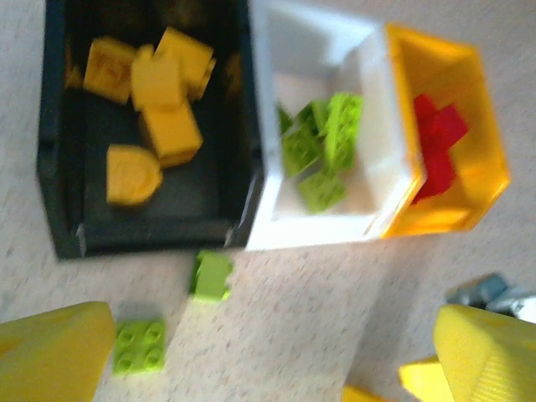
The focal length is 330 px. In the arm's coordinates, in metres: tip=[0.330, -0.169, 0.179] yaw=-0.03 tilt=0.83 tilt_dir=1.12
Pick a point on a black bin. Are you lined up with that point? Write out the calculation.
Black bin: pixel (58, 226)
Going straight down, the gripper lands at: (181, 300)
Error right in the picture ≈ -0.077 m
Error up in the picture ≈ 0.041 m
Picture right, in the arm's axes = (cos(yaw), sin(yaw)) = (cos(-0.03), sin(-0.03)) = (1.000, -0.030)
Picture up, in the arm's axes = (-sin(yaw), cos(yaw)) = (0.030, 1.000)
Move = error right * picture right + error up * picture up = -0.077 * (1.000, -0.030) + 0.041 * (0.030, 1.000) = (-0.076, 0.043) m
New position = tip + move = (0.330, -0.169) + (-0.076, 0.043) = (0.254, -0.126) m
Length of the move = sqrt((-0.076)^2 + 0.043^2) = 0.087 m
Lined up (within 0.02 m)? 0.087 >= 0.02, so no
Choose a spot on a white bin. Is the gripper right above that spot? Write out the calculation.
White bin: pixel (318, 229)
Going straight down, the gripper lands at: (181, 300)
Error right in the picture ≈ 0.093 m
Error up in the picture ≈ 0.054 m
Picture right, in the arm's axes = (cos(yaw), sin(yaw)) = (cos(-0.03), sin(-0.03)) = (1.000, -0.030)
Picture up, in the arm's axes = (-sin(yaw), cos(yaw)) = (0.030, 1.000)
Move = error right * picture right + error up * picture up = 0.093 * (1.000, -0.030) + 0.054 * (0.030, 1.000) = (0.095, 0.051) m
New position = tip + move = (0.330, -0.169) + (0.095, 0.051) = (0.425, -0.118) m
Length of the move = sqrt(0.095^2 + 0.051^2) = 0.108 m
Lined up (within 0.02 m)? 0.108 >= 0.02, so no
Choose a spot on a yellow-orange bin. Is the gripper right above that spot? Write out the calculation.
Yellow-orange bin: pixel (482, 159)
Going straight down, the gripper lands at: (181, 300)
Error right in the picture ≈ 0.262 m
Error up in the picture ≈ 0.129 m
Picture right, in the arm's axes = (cos(yaw), sin(yaw)) = (cos(-0.03), sin(-0.03)) = (1.000, -0.030)
Picture up, in the arm's axes = (-sin(yaw), cos(yaw)) = (0.030, 1.000)
Move = error right * picture right + error up * picture up = 0.262 * (1.000, -0.030) + 0.129 * (0.030, 1.000) = (0.266, 0.121) m
New position = tip + move = (0.330, -0.169) + (0.266, 0.121) = (0.596, -0.048) m
Length of the move = sqrt(0.266^2 + 0.121^2) = 0.292 m
Lined up (within 0.02 m)? 0.292 >= 0.02, so no
